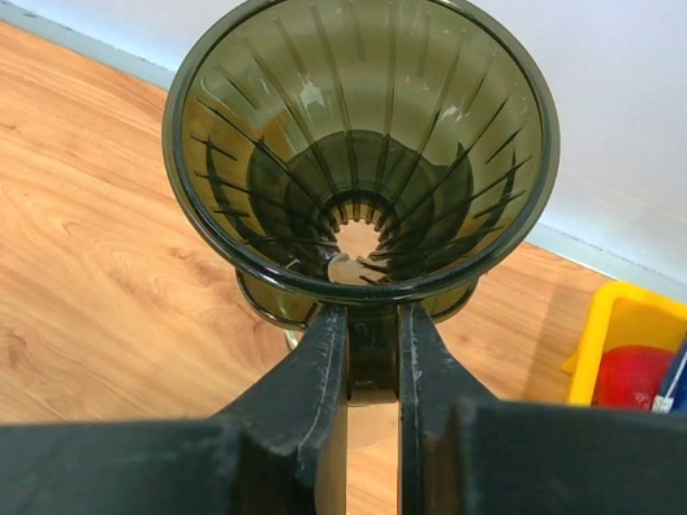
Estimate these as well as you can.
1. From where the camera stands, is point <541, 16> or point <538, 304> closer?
Point <541, 16>.
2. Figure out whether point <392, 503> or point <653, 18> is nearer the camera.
Point <653, 18>.
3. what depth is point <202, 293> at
Approximately 40 centimeters.
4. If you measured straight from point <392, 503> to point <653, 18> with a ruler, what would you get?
Approximately 31 centimeters.
